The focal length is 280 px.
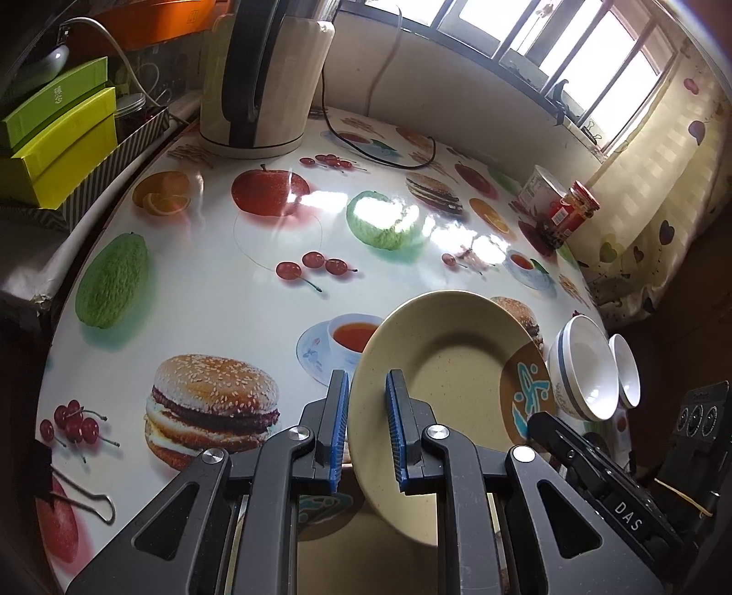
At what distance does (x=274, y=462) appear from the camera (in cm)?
6.5

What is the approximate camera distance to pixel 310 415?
0.091 metres

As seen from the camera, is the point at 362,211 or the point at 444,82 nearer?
the point at 362,211

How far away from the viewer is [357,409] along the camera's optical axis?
116 millimetres

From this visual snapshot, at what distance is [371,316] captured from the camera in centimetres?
22.9

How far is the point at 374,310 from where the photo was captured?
0.762 feet

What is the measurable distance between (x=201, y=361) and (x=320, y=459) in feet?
0.439

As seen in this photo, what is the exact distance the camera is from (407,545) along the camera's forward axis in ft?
0.468

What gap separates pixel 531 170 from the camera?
0.546 m

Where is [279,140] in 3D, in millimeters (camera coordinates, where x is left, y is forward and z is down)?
(99, 277, -195)

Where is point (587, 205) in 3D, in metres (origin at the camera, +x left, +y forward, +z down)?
(-0.381, 0.345, -0.175)

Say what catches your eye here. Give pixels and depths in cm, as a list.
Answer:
- table (220,293): 19.2 cm

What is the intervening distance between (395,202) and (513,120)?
1.383 feet

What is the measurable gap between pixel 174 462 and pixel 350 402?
0.126 m

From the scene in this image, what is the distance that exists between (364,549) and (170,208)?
0.321m

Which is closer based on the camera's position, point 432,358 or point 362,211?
point 432,358

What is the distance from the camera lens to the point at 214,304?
0.612 feet

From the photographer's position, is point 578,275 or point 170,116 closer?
point 170,116
